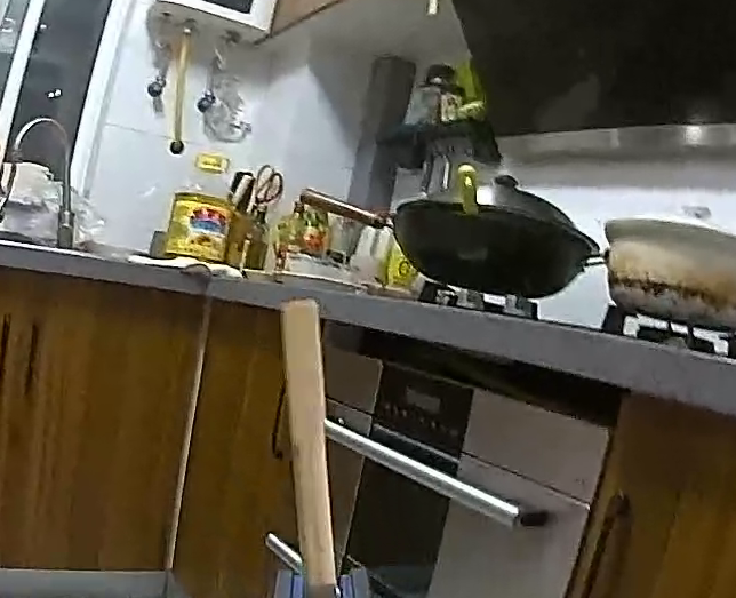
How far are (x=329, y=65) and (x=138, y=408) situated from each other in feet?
3.727

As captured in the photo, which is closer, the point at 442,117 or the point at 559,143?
the point at 559,143

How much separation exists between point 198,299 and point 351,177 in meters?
0.727

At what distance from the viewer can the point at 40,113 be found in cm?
190.5

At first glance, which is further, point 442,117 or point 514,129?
point 442,117

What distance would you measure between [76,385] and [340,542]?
72.0cm

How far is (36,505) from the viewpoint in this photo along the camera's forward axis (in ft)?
4.371

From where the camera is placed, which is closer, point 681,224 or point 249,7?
point 681,224

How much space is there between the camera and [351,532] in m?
0.948

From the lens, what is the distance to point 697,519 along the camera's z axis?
537mm

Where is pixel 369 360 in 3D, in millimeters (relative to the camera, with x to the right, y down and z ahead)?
(2, 87, 992)

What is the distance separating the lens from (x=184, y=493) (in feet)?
4.928

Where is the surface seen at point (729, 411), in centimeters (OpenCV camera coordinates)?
(29.3, 7.9, 51.1)

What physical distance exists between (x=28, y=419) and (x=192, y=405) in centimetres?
37.0

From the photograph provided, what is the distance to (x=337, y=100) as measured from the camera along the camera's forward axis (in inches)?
79.49

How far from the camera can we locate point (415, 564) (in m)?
0.824

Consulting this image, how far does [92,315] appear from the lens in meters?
1.383
